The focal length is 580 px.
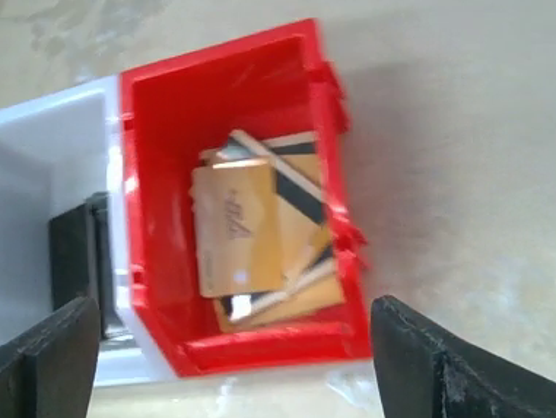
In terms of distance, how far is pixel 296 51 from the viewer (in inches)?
12.63

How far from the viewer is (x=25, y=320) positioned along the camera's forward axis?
0.37 metres

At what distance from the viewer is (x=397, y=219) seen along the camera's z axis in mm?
352

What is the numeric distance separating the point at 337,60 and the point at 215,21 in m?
0.10

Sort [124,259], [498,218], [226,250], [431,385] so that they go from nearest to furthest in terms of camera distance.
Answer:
[431,385]
[124,259]
[498,218]
[226,250]

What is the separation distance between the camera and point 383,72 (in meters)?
0.38

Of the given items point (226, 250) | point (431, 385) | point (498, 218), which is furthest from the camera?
point (226, 250)

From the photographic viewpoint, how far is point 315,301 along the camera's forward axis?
34.8 centimetres

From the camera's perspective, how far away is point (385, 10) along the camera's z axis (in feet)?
1.26

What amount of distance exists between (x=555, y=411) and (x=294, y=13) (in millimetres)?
366

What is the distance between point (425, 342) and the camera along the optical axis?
109mm

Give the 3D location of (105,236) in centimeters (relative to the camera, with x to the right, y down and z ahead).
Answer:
(-11.9, 1.9, 38.9)

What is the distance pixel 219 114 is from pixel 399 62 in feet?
0.39

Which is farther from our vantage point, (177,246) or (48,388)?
(177,246)

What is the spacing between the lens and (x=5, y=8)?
488 millimetres

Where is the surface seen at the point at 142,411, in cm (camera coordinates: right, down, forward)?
(-9.1, 13.6, 37.1)

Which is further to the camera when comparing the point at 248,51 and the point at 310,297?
the point at 310,297

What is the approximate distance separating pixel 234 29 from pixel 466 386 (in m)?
0.37

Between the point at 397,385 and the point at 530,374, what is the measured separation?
35mm

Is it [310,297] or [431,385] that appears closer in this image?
[431,385]

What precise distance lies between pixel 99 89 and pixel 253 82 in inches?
3.60

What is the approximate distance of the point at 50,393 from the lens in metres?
0.11

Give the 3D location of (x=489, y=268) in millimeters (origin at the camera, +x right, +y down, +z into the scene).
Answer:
(119, 34, 331)
